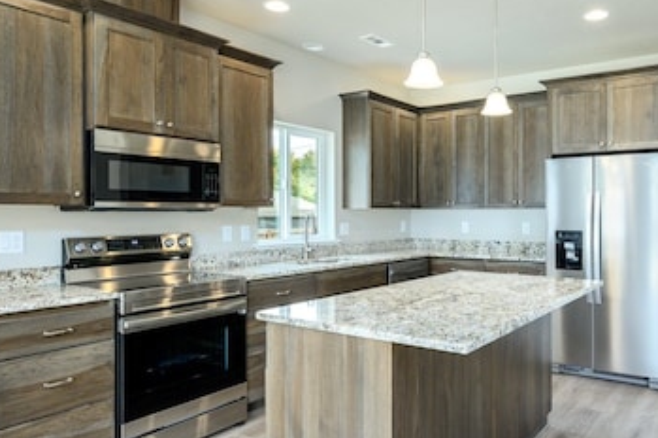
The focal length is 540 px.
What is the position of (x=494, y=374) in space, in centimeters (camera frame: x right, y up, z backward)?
(83, -78, -261)

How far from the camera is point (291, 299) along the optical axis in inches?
155

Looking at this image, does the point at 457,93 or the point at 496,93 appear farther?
the point at 457,93

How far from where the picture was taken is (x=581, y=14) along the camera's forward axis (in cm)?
360

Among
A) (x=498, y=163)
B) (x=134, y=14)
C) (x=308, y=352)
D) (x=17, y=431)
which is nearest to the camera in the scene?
(x=308, y=352)

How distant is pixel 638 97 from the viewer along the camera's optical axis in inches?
154

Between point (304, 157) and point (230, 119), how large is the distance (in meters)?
1.28

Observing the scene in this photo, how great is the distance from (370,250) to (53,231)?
2947 mm

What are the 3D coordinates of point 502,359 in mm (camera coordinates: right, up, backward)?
(894, -720, -2671)

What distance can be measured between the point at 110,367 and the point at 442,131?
385 cm

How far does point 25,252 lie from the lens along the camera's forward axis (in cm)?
331

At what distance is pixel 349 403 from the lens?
2.03 m

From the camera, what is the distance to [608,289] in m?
4.01

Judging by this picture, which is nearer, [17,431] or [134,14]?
[17,431]

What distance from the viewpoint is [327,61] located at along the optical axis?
5187mm

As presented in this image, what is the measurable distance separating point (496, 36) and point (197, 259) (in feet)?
9.33

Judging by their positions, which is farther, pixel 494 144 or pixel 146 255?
pixel 494 144

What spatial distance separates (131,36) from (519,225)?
3853mm

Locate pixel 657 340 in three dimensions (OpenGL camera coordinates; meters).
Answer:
(2.50, -0.93, -3.77)

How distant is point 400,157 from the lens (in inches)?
217

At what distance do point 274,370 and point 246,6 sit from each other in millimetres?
2688

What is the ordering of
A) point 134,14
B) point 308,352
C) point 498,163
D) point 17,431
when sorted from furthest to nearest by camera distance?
point 498,163 > point 134,14 > point 17,431 > point 308,352

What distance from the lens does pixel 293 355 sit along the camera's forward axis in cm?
221
